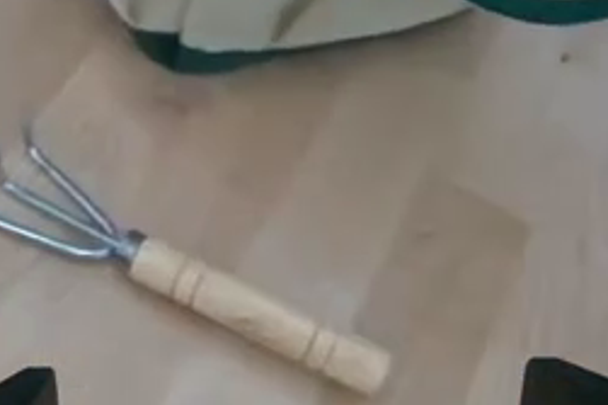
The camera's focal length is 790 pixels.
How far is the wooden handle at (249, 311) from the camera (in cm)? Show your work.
Real size ≈ 9.1 cm
Endpoints: (137, 257), (383, 376)
Size in the image = √((383 - 137)² + (376 - 257)²) = 273 px
Depth = focal length · real size / size in the image = 790 · 9.1 / 273 = 26.3 cm
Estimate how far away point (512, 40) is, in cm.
35.2
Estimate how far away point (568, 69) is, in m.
0.35
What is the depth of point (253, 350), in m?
0.27
